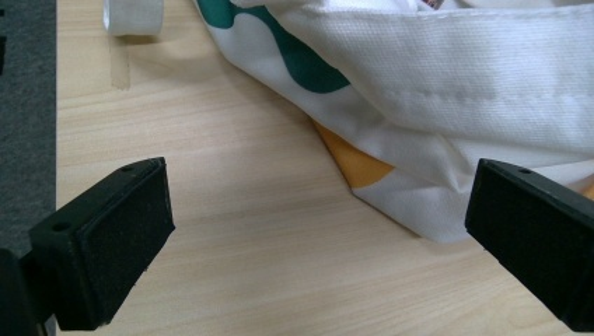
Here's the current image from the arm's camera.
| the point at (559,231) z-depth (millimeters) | 65 |
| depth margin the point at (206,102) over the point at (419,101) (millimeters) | 72 |
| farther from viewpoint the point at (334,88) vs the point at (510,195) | point at (334,88) |
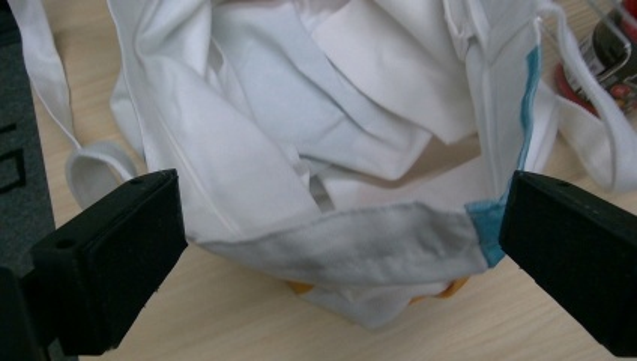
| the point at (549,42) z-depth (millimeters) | 270 |
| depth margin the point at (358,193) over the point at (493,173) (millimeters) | 55 |
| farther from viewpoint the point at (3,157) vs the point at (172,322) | point at (3,157) |
